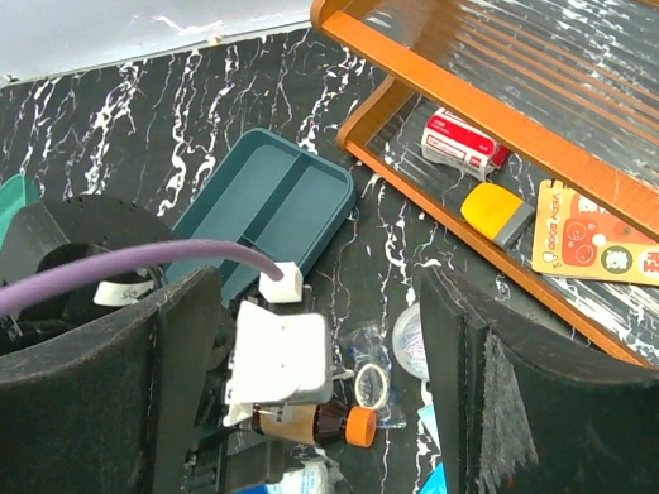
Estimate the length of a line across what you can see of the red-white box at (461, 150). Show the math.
True size: about 7.2 cm
Endpoints: (425, 128), (494, 171)
Apparent size = sqrt((494 - 425)^2 + (171 - 128)^2) = 81 px
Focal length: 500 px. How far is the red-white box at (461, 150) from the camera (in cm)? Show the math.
Depth = focal length * true size / apparent size = 500 * 7.2 / 81 = 44.4 cm
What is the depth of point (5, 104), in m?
0.774
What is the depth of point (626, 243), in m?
0.381
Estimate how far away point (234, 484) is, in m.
0.282
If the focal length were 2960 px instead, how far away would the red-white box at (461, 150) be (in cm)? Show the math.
Depth = focal length * true size / apparent size = 2960 * 7.2 / 81 = 263.1 cm
